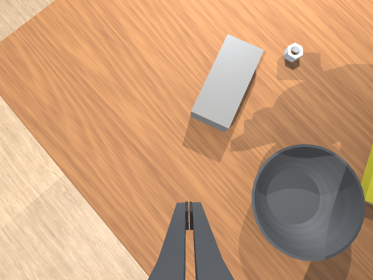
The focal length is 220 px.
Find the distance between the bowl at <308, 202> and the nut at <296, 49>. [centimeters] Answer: approximately 19.7 centimeters
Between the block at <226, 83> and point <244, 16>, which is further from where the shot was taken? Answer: point <244, 16>
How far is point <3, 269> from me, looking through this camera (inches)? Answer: approximately 32.3 inches
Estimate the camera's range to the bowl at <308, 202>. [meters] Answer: approximately 0.262 meters
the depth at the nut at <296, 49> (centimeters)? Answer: approximately 28.6 centimeters
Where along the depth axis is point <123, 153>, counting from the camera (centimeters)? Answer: approximately 27.2 centimeters
